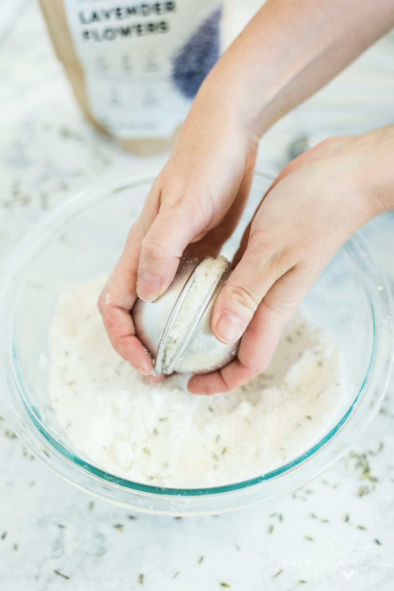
The picture puts the surface at [324, 308] at a depth of 46.3 cm.
The scene depth at the metal bath bomb mold is 36.6 cm.
Relative to the camera, the surface at [218, 411] sits at a depth of 41.1 cm.
The z-distance from the camera to the surface at [281, 254] is 35.1 cm.
In camera coordinates, the surface at [110, 223] has a depth of 51.0 cm.
